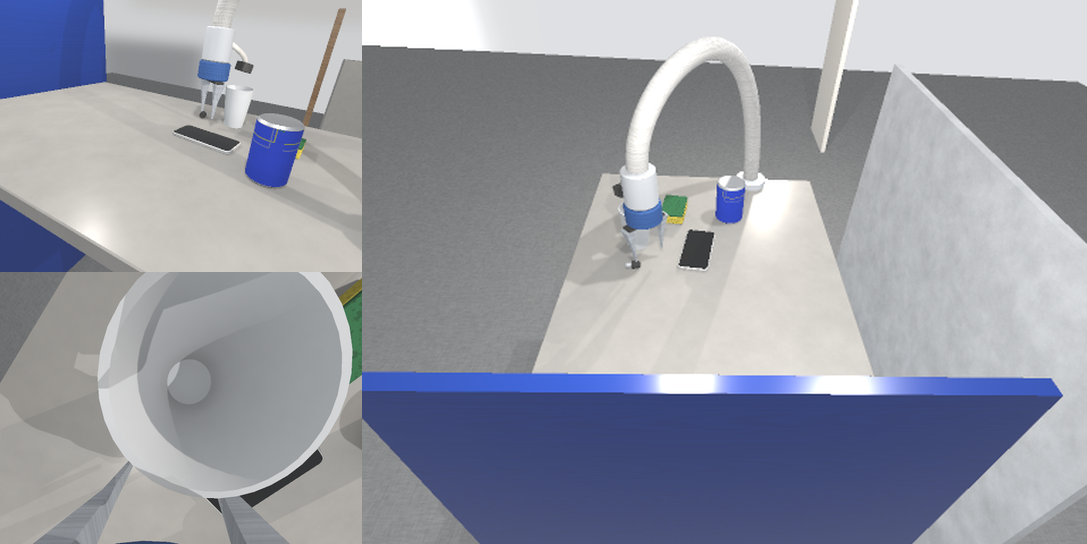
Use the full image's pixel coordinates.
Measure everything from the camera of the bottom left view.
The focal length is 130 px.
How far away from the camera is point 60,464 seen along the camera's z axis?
6.18 inches

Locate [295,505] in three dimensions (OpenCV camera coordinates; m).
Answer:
(0.166, 0.141, 0.192)

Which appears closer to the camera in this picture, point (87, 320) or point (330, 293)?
point (330, 293)

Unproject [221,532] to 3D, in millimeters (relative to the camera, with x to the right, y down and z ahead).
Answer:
(60, 190, 197)

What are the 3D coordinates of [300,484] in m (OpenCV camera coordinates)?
(0.166, 0.108, 0.184)

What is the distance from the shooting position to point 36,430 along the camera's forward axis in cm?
14.5

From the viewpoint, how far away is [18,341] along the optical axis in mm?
890

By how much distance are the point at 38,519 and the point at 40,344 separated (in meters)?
0.229

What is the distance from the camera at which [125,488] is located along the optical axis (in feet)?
0.558

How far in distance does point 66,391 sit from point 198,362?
14.5cm

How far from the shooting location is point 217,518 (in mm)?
190

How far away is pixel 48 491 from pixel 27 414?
105 mm

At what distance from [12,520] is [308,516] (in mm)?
426

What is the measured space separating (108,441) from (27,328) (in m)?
1.348

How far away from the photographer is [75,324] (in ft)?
0.406

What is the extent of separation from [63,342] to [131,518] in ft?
0.762

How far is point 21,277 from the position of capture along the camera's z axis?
809mm

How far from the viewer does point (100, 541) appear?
0.189 meters

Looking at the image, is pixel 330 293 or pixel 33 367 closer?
pixel 330 293

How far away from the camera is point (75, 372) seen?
13.3 centimetres
